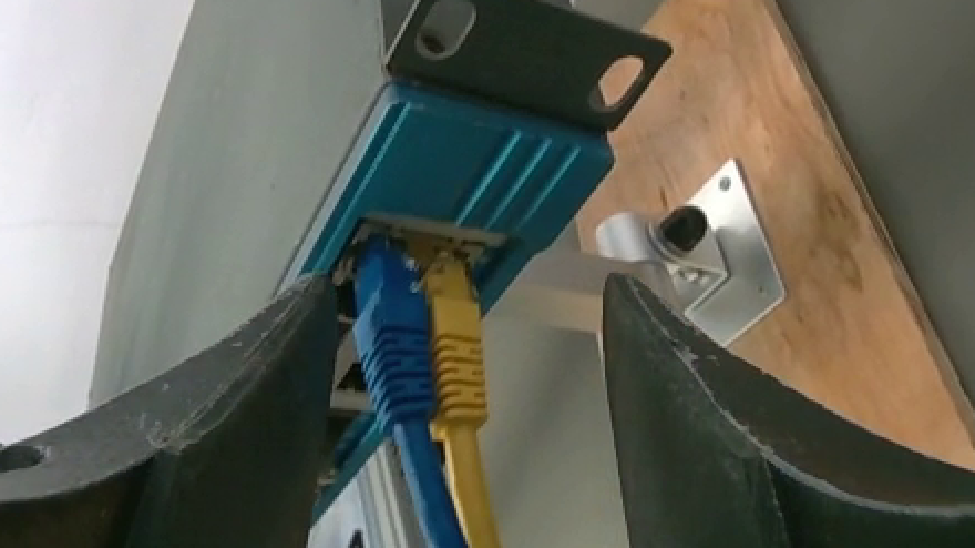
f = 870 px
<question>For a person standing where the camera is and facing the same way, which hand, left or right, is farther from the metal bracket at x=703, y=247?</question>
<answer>Left.</answer>
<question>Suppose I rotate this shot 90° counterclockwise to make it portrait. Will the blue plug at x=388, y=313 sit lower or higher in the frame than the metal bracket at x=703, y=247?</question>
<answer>Lower.</answer>
